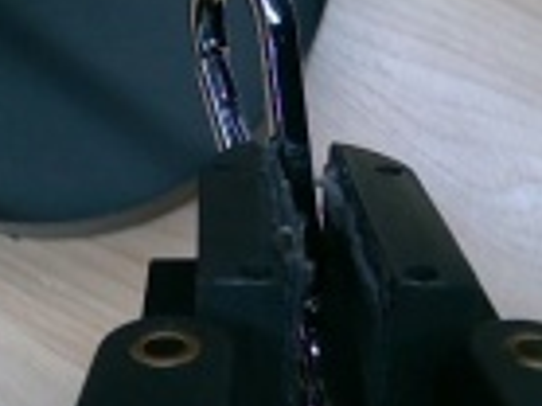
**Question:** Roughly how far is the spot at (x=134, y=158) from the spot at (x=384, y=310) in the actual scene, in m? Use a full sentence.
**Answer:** Going straight from the spot at (x=134, y=158) to the spot at (x=384, y=310) covers 0.163 metres.

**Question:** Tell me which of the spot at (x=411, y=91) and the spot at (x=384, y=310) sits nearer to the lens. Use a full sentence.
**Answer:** In the depth comparison of the spot at (x=411, y=91) and the spot at (x=384, y=310), the closer one is the spot at (x=384, y=310).

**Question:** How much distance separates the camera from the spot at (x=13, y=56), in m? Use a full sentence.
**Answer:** The distance between the lens and the spot at (x=13, y=56) is 0.236 metres.

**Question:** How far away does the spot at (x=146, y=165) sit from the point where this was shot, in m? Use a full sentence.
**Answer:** The image puts the spot at (x=146, y=165) at a depth of 0.233 metres.

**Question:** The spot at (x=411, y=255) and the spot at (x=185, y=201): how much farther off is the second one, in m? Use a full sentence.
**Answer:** From the viewpoint, the spot at (x=185, y=201) is farther than the spot at (x=411, y=255) by approximately 0.149 metres.

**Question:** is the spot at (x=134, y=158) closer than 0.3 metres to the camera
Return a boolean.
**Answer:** true

